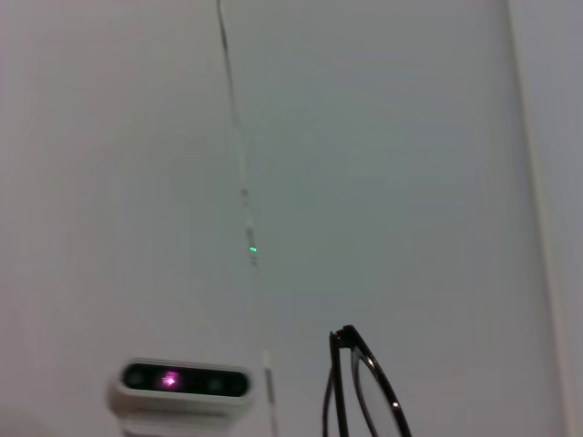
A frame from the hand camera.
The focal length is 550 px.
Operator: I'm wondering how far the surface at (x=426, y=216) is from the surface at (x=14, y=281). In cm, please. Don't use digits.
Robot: forty-seven centimetres
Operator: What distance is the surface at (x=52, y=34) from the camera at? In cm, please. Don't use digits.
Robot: sixty-three centimetres
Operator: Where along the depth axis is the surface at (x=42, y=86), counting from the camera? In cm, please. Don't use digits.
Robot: sixty-three centimetres
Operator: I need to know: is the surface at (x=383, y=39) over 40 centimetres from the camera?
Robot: yes
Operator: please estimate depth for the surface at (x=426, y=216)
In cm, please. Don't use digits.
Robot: sixty-six centimetres
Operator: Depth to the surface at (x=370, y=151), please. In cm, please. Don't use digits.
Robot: sixty-six centimetres
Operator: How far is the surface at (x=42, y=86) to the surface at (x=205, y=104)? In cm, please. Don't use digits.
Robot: eighteen centimetres
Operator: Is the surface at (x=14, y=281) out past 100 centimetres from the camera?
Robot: no
